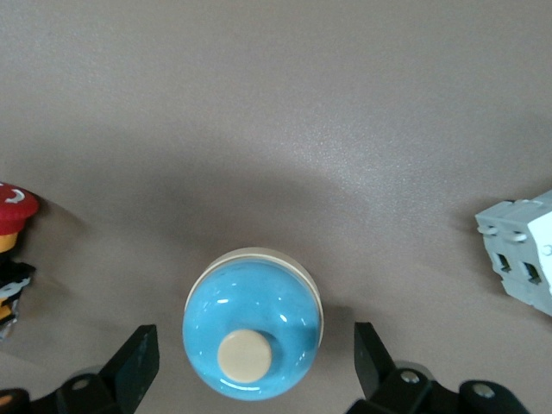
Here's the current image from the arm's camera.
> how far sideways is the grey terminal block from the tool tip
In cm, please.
10.5 right
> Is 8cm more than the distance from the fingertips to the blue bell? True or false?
True.
